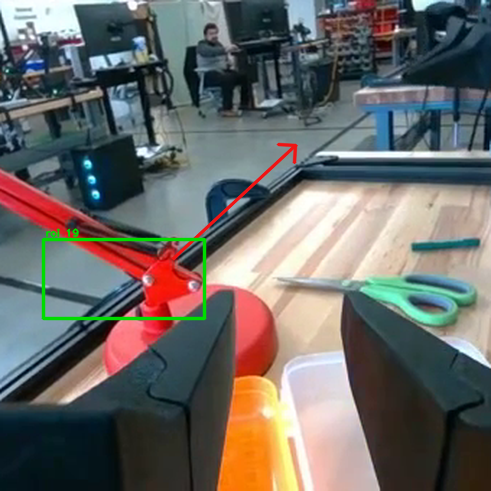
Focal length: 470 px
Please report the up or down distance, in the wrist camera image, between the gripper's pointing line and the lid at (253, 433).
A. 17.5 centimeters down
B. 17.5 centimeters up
A.
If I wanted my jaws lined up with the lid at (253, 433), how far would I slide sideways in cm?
1.0 centimeters left
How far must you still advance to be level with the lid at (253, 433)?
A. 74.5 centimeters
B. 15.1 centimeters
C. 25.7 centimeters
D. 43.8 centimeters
B.
